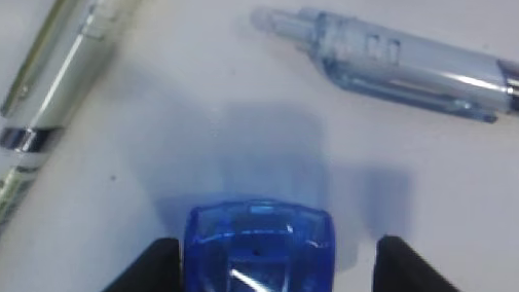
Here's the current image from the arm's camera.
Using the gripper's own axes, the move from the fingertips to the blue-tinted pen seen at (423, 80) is 3.3 cm to the right, 4.4 cm up and 1.1 cm forward.
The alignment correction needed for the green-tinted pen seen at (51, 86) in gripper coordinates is 5.1 cm to the left and 4.3 cm up.
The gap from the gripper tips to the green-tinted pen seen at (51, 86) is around 6.7 cm.
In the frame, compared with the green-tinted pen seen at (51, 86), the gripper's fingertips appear lower.
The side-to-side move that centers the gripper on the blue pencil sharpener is 0.5 cm to the left.
